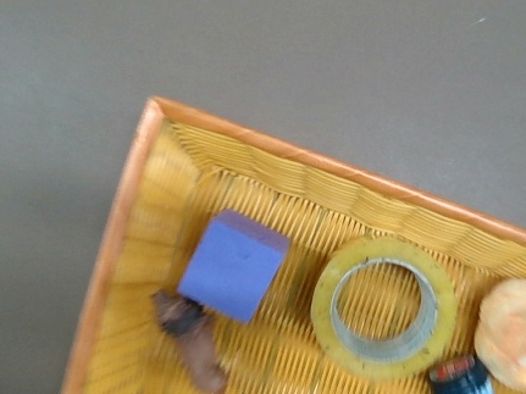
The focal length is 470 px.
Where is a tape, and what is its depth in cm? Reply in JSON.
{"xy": [397, 358], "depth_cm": 37.0}
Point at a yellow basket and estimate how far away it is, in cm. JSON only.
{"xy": [197, 164], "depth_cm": 38.8}
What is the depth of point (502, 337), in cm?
37.0
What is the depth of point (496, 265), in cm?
38.5
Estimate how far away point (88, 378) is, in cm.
36.1
